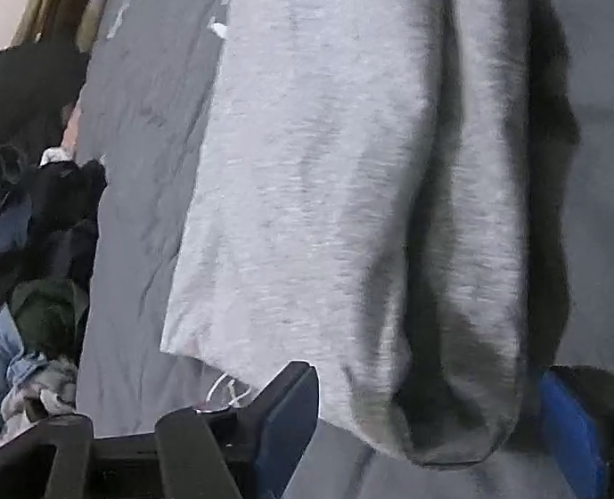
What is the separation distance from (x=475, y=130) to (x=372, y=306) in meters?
0.056

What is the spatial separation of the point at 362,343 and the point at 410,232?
0.037m

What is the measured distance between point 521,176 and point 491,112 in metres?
0.020

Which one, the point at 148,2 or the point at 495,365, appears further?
the point at 148,2

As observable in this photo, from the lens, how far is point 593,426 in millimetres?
97

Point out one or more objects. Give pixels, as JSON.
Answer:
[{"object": "light grey garment", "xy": [356, 92]}]

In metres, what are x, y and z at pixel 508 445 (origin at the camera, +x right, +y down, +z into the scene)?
(0.053, 0.054, 0.170)

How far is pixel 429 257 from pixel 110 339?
475 mm

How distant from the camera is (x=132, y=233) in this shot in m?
0.603

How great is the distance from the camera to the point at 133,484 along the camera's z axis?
0.323 feet

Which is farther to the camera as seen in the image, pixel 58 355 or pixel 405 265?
pixel 58 355

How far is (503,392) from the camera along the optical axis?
16.2 cm

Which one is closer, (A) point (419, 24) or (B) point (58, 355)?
(A) point (419, 24)

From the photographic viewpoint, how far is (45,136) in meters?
1.401

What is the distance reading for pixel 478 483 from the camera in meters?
0.177

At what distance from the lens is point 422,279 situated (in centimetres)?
18.1

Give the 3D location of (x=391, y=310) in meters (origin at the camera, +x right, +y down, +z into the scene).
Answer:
(0.022, 0.016, 0.171)

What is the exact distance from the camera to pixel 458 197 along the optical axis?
0.178m
